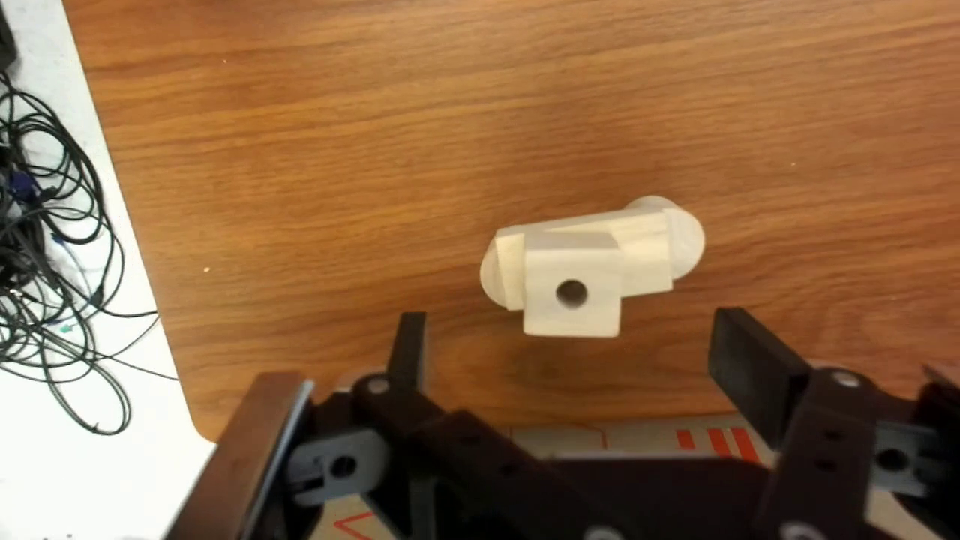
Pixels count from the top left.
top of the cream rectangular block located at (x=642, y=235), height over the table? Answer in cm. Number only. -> 4.4
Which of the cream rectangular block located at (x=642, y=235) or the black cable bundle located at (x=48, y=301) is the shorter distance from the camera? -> cream rectangular block
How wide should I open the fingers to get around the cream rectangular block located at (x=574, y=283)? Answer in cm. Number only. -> 3.4
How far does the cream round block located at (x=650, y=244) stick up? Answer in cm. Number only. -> 4.7
